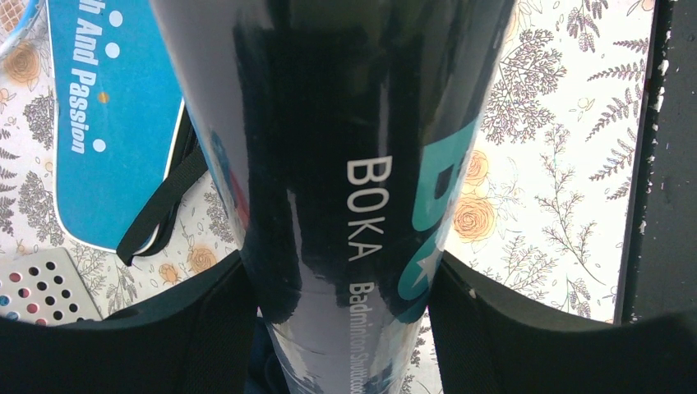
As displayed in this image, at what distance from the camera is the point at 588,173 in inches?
10.28

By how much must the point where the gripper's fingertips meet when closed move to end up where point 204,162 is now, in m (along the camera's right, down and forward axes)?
(-0.119, -0.051, 0.144)

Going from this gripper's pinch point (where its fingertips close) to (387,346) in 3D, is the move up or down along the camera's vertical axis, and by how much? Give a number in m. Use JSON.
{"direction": "down", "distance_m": 0.028}

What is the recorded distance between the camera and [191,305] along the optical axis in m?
0.080

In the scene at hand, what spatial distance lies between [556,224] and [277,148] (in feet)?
0.879

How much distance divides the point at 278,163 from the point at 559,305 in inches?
11.48

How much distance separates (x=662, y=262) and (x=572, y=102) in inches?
5.40

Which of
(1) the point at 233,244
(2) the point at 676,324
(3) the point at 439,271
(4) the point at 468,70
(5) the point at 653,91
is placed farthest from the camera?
(1) the point at 233,244

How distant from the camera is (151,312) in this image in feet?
0.242

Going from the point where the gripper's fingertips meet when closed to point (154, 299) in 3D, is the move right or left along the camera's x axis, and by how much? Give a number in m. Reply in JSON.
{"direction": "left", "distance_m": 0.044}

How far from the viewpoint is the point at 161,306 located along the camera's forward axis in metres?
0.079

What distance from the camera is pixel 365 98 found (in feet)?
0.193

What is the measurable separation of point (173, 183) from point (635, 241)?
0.363 metres

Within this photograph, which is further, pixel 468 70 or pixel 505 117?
pixel 505 117

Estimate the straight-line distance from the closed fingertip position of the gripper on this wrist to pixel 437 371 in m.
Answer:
0.217

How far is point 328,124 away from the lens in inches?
2.45

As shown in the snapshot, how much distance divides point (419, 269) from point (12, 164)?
1.417 ft

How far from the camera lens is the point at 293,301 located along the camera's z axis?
0.096 meters

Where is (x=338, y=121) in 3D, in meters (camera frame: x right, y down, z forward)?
(-0.002, -0.014, 0.062)

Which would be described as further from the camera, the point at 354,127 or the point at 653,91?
the point at 653,91

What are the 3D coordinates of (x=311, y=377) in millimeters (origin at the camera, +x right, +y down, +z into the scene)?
(-13, 61, 122)

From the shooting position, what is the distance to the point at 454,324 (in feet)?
0.319

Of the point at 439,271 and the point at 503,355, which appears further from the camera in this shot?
the point at 439,271

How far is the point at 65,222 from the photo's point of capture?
1.020 feet

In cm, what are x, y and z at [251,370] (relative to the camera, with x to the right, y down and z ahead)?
(-8.4, 14.4, 29.8)

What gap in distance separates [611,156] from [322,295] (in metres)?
0.265

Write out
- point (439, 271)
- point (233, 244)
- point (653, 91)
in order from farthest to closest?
point (233, 244) > point (653, 91) > point (439, 271)
